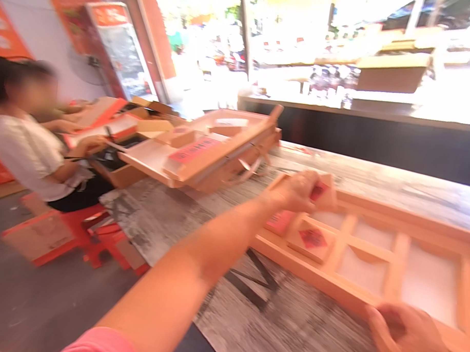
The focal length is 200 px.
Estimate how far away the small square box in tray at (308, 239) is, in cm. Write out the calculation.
Edge pixels: (292, 231), (329, 252)
True size ≈ 10.2 cm
Size in the image = √((329 − 292)² + (252 − 231)²) = 43 px
Distance from the camera = focal length × true size ÷ size in the image = 200 × 10.2 ÷ 43 = 47.4 cm
